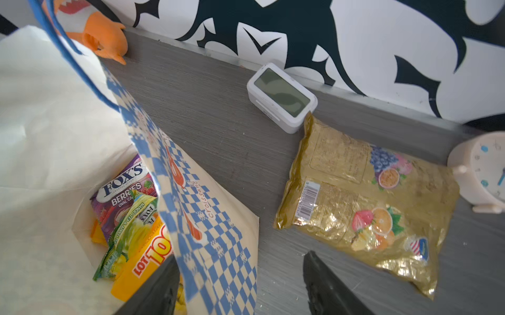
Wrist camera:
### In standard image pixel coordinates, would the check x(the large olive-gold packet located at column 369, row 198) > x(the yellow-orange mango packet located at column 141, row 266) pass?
yes

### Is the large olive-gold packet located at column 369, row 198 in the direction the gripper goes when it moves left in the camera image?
no

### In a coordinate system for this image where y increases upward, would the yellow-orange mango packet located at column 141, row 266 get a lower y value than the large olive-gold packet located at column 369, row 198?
yes

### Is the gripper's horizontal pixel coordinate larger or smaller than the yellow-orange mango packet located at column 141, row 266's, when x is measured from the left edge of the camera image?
larger

